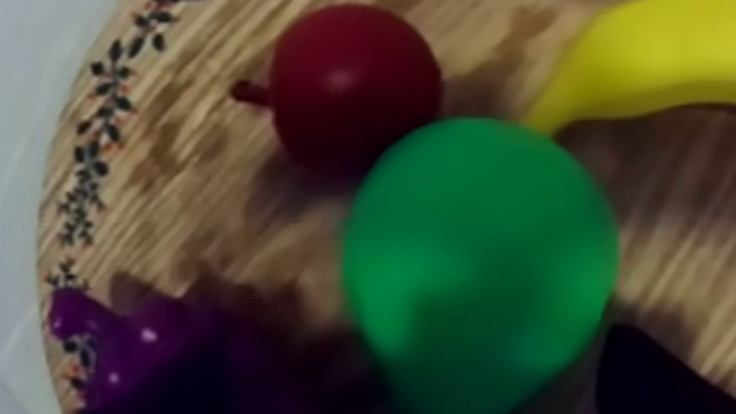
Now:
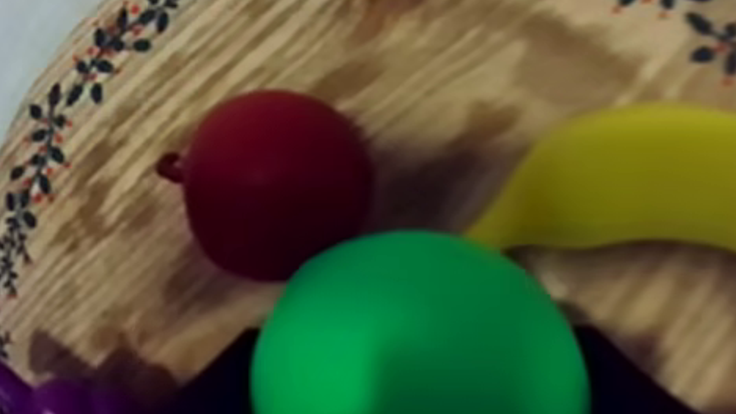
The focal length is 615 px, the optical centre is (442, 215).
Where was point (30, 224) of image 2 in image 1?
[101, 172]
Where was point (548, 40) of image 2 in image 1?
out of view
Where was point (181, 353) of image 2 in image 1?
[266, 269]
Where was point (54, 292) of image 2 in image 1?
[131, 233]
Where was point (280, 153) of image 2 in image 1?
[359, 51]
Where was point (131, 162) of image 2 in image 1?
[199, 100]
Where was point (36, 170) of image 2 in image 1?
[104, 121]
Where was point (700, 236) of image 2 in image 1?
[732, 95]
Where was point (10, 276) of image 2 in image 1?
[84, 226]
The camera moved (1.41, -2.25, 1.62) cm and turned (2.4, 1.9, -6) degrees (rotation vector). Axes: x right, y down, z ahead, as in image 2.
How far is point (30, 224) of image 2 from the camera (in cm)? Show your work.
Same point in image 1: (101, 172)
Lens distortion: too large to triangulate
Depth ~ 17.2 cm
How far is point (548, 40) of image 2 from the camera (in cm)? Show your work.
Same point in image 1: out of view, so can't triangulate
Depth ~ 16.8 cm
